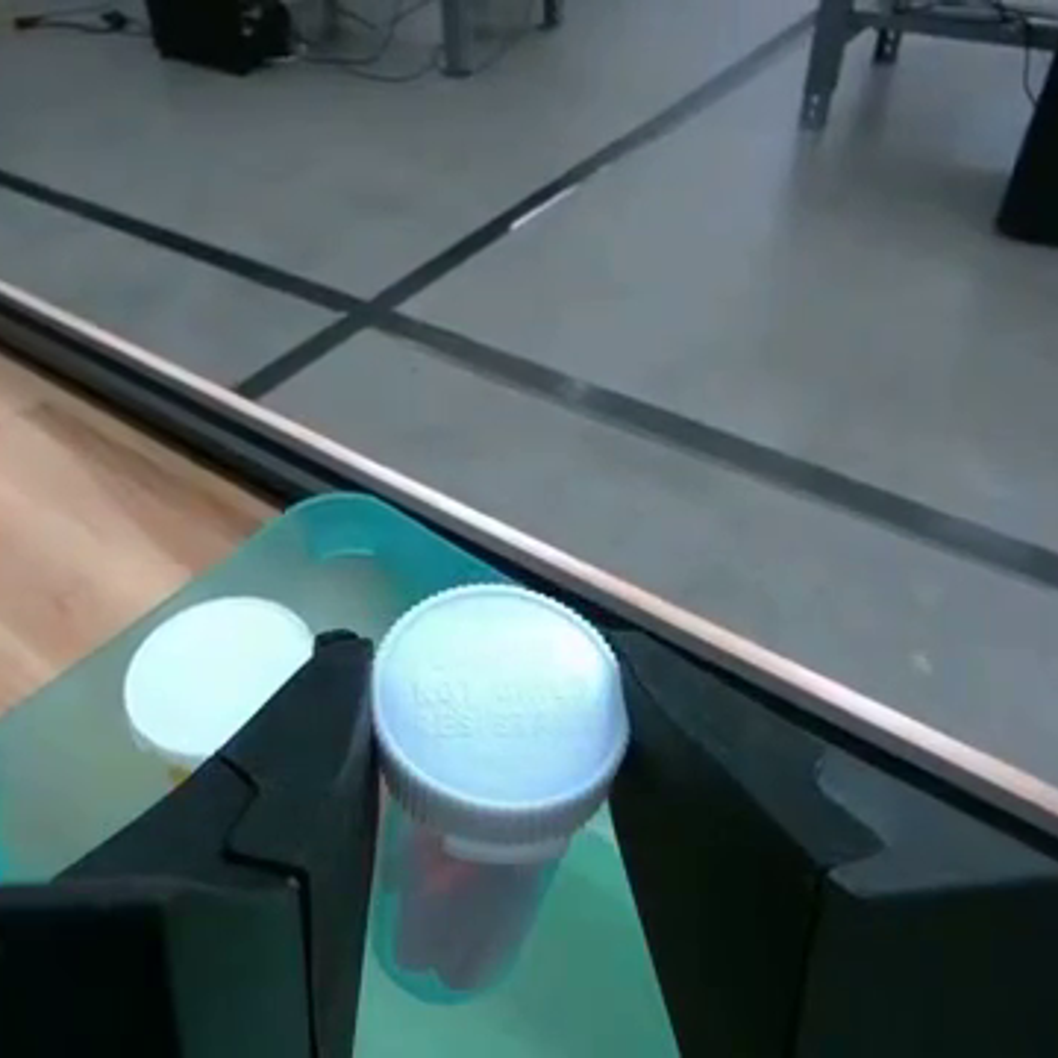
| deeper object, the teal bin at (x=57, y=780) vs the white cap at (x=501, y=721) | teal bin |
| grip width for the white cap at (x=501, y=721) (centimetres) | 2.4 |
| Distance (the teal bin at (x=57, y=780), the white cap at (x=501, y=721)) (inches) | 6.4 |
